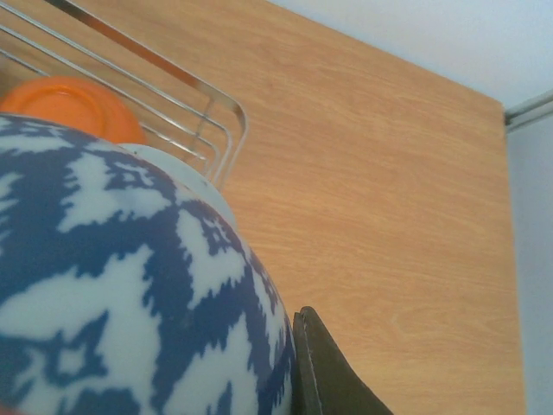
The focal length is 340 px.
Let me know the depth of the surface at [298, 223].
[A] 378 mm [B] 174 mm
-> A
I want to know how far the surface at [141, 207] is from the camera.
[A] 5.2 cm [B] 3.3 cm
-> A
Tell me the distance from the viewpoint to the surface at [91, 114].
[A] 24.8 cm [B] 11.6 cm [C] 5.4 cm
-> A
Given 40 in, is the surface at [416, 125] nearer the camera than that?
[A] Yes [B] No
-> A
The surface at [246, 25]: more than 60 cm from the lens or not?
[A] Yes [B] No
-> B
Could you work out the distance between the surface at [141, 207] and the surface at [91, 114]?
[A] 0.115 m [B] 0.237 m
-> B
